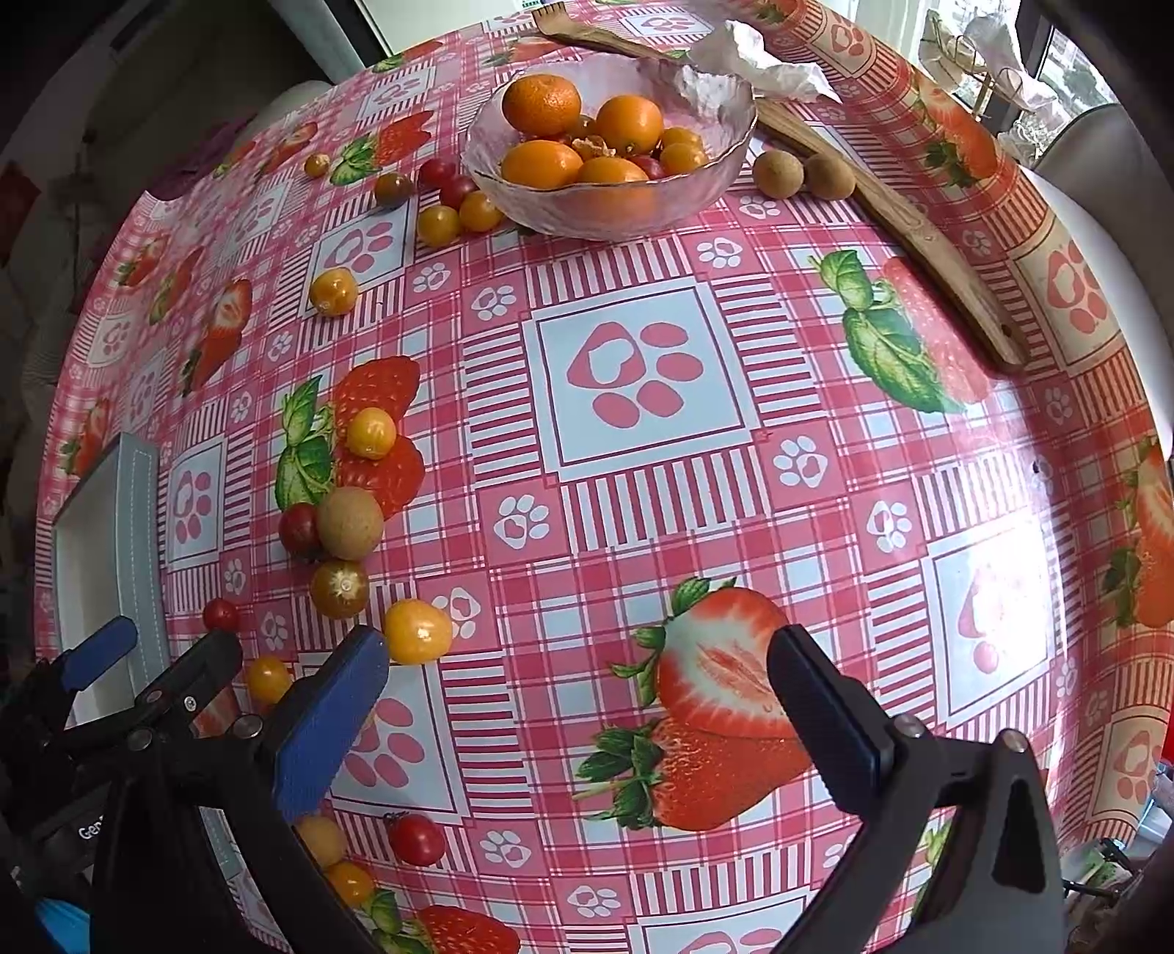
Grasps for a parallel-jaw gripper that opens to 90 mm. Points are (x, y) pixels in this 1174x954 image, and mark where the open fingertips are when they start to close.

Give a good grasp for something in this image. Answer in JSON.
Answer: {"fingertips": [[382, 791], [467, 870]]}

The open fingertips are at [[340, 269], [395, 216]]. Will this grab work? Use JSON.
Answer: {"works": false, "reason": "misses"}

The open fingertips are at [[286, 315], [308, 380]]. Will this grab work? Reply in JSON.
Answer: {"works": false, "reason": "misses"}

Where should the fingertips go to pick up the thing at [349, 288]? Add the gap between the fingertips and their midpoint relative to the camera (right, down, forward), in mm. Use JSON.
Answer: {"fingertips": [[303, 341], [386, 260]], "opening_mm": 58, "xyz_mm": [-115, -100, 187]}

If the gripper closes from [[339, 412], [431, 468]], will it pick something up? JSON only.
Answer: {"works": true}

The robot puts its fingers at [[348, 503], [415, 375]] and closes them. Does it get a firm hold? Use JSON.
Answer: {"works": false, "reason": "blocked"}

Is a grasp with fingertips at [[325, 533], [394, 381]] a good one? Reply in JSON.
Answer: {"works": false, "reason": "slips"}

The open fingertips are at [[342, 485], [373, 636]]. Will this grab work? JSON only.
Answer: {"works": true}

